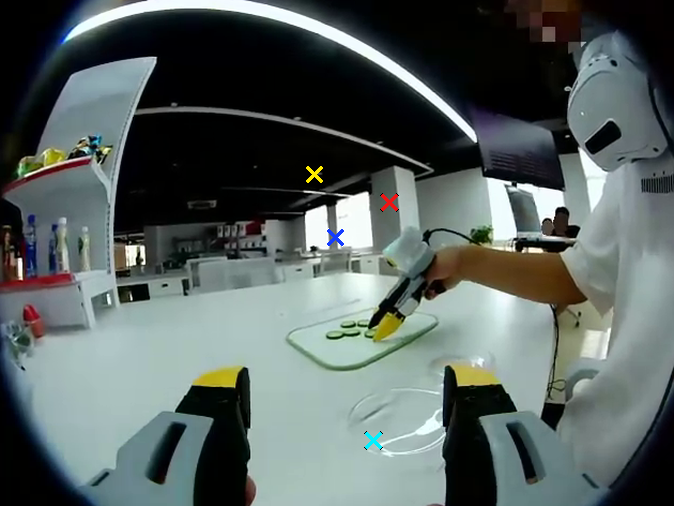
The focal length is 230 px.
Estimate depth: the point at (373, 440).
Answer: 0.15 metres
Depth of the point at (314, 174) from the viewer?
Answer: 4.87 metres
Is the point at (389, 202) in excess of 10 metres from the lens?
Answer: no
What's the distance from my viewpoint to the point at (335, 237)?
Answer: 6.07 metres
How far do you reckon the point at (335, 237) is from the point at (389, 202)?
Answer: 1.89 metres
